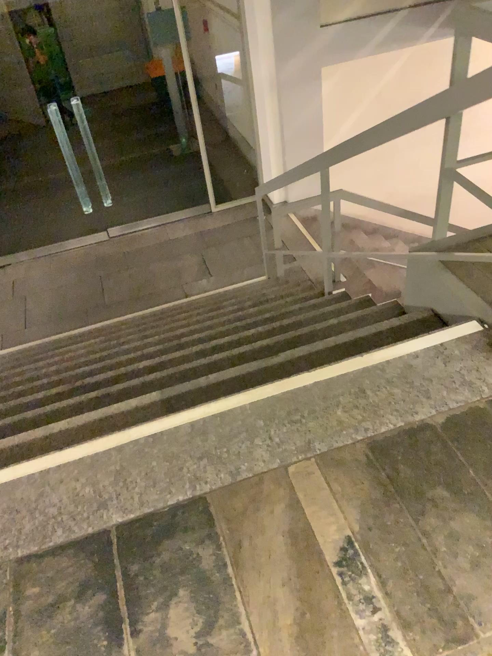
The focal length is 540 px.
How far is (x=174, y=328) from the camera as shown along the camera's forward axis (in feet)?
11.2

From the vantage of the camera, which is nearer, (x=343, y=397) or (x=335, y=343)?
(x=343, y=397)

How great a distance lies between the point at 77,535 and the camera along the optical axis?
1.49 m

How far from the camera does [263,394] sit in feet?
5.91

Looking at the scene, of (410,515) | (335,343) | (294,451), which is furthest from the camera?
(335,343)

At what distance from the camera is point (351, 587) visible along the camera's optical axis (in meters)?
1.30

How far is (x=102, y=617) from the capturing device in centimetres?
132

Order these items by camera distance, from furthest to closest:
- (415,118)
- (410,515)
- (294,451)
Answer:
1. (415,118)
2. (294,451)
3. (410,515)

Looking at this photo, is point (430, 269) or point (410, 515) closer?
point (410, 515)

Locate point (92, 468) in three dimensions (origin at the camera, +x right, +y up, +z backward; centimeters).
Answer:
(-47, -45, -167)

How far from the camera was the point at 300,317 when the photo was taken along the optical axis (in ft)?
9.20

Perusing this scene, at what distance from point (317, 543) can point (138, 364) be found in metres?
1.50

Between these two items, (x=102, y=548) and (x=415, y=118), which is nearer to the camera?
(x=102, y=548)

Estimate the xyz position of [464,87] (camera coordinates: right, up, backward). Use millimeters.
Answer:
(651, 696, -1619)

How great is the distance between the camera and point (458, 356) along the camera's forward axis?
1.84 metres

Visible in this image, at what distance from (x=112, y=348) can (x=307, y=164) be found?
1543mm

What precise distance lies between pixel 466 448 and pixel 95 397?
146cm

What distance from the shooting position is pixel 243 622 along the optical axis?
1278 mm

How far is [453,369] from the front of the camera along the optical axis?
1.79 meters

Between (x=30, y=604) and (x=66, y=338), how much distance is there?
9.42 feet

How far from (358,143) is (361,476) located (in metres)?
1.42

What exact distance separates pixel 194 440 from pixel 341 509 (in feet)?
1.64

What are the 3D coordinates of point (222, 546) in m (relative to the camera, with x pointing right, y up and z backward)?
(-0.06, -0.59, -1.42)
